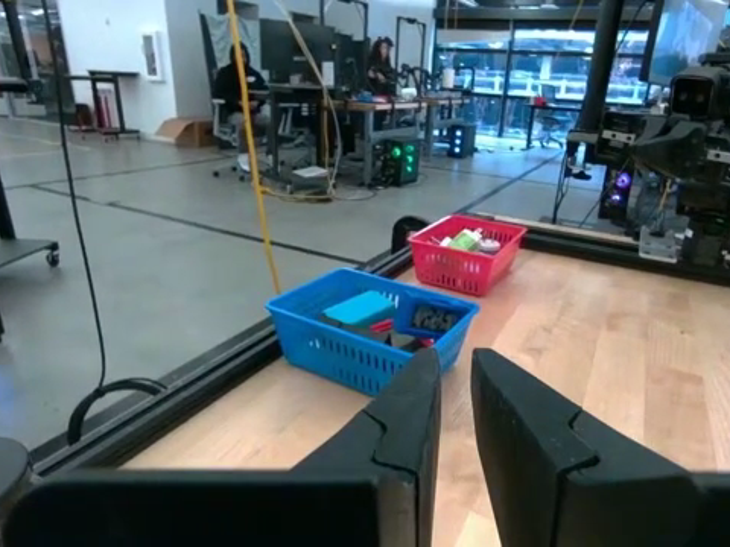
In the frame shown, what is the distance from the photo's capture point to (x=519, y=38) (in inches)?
183.04

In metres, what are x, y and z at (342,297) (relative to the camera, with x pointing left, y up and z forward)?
(0.020, -0.023, 0.487)

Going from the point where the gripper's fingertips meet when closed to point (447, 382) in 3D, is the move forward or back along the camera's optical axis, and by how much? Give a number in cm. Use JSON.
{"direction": "forward", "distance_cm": 30.8}

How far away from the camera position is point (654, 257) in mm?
675

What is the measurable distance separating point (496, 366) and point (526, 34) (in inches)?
208.76

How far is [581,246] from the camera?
72.0 centimetres

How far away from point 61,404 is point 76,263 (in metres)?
1.421

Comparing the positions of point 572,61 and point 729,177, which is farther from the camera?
point 572,61

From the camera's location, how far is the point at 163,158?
5.488 meters

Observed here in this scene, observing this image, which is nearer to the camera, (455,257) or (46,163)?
(455,257)

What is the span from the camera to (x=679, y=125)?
1.663 feet

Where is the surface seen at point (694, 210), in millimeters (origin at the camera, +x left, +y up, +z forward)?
(-462, 89, 651)

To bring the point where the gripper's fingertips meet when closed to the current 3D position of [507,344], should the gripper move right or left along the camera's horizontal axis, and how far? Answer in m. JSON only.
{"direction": "right", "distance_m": 0.122}

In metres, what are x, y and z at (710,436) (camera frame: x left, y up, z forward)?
(-0.262, -0.124, 0.348)

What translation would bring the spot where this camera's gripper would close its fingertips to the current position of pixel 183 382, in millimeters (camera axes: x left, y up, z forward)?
(156, -62, 276)

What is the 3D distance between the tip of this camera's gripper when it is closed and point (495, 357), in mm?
13

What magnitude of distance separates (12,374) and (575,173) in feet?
6.662

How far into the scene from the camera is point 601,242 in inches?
29.21

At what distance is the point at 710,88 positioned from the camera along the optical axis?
0.500m

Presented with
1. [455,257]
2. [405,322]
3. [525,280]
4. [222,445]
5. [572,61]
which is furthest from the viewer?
[572,61]

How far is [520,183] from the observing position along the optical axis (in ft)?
14.741

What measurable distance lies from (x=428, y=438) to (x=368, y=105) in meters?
4.405

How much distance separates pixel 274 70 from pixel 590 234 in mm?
3619

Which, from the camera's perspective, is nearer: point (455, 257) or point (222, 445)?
point (222, 445)

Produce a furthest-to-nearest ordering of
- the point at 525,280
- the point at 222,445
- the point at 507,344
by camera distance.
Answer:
the point at 525,280, the point at 507,344, the point at 222,445

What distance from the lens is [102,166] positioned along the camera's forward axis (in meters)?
5.219

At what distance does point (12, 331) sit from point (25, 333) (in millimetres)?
58
